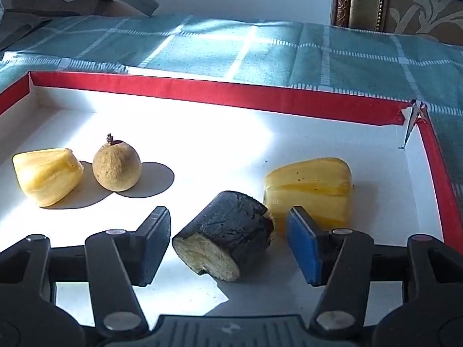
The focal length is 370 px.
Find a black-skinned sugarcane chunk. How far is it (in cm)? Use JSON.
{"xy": [228, 236], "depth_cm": 14.6}
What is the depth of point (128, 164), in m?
0.20
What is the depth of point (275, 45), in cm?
39.7
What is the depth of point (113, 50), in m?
0.39
